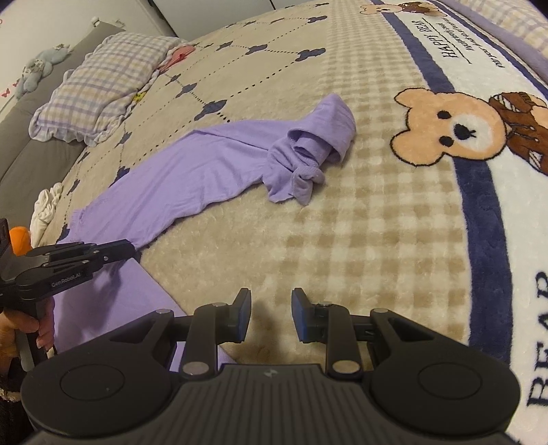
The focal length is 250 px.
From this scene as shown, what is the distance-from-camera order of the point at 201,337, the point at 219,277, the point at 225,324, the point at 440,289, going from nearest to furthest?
the point at 201,337, the point at 225,324, the point at 440,289, the point at 219,277

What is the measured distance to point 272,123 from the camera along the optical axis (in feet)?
0.876

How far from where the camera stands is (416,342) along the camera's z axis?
0.063m

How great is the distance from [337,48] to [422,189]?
35.3 centimetres

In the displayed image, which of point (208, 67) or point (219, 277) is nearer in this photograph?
point (219, 277)

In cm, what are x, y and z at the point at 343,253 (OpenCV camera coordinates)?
(5.2, 1.4, 17.5)

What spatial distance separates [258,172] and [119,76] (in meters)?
0.884

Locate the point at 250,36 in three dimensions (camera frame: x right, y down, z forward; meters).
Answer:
(-0.063, -0.624, 0.630)

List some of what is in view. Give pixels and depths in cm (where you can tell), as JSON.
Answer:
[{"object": "soft toy", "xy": [37, 66]}, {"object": "white cloth", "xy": [47, 205]}, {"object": "checked pillow", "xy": [102, 83], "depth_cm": 66.0}]

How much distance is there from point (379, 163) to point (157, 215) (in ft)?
0.806

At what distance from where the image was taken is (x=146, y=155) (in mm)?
398

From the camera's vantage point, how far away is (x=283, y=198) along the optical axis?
0.723ft

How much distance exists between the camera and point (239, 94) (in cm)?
38.8

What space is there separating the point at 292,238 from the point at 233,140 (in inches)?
6.57

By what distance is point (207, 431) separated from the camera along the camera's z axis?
3.8cm

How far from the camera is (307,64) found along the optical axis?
0.363m

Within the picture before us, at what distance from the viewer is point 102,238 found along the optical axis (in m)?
0.309

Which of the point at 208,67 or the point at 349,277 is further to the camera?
the point at 208,67
